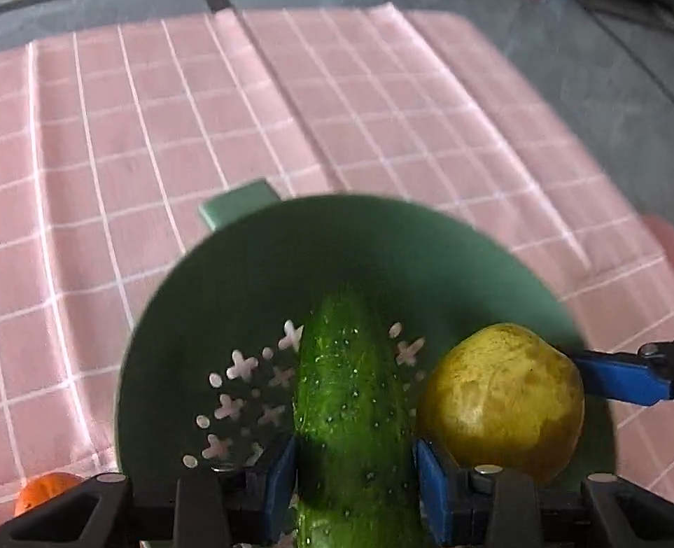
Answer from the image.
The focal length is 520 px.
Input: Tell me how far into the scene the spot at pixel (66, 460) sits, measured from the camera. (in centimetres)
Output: Approximately 20.3 cm.
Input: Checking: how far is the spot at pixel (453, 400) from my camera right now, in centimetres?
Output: 16.0 cm or so.
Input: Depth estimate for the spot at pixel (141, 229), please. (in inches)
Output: It's about 11.0 in away.
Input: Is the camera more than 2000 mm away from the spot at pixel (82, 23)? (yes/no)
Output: no
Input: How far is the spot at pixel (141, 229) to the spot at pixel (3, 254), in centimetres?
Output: Roughly 8.2 cm.
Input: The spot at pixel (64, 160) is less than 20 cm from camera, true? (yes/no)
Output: no
